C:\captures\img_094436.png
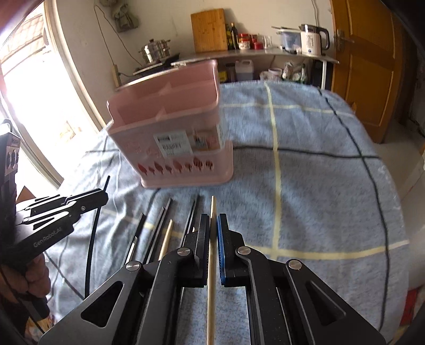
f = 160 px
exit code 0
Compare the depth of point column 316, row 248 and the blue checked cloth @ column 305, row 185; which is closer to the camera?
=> Point column 316, row 248.
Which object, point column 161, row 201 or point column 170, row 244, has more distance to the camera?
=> Point column 161, row 201.
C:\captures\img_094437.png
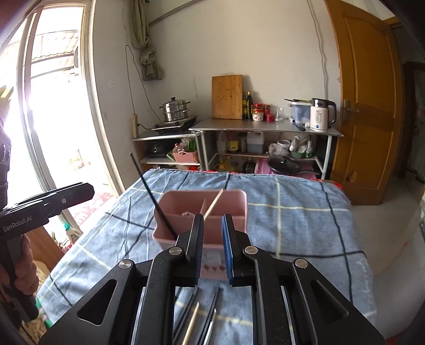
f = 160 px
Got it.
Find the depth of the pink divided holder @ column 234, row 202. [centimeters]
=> 28.1 centimetres.
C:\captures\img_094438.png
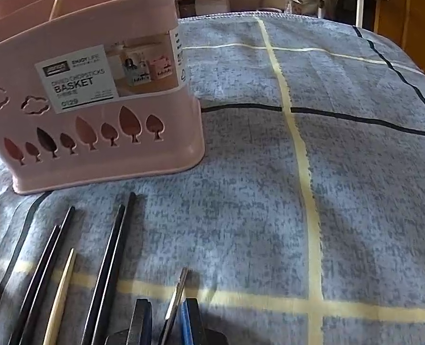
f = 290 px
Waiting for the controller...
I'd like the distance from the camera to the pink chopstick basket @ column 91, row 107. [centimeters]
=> 15.2 centimetres.
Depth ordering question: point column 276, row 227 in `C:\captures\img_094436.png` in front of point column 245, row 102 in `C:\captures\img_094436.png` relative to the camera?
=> Yes.
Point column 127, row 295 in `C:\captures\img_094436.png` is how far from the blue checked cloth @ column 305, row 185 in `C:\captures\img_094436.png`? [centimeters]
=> 21.1 centimetres.
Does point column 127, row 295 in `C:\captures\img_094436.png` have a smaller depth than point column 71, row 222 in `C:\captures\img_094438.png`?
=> Yes.
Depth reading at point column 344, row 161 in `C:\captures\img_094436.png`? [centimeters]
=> 19.3 centimetres.
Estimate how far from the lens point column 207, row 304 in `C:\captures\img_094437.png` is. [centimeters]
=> 22.1 centimetres.
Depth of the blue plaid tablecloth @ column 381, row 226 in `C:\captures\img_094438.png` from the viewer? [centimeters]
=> 14.0 centimetres.
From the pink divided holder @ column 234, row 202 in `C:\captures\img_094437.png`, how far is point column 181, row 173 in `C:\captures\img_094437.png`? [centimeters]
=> 40.0 centimetres.
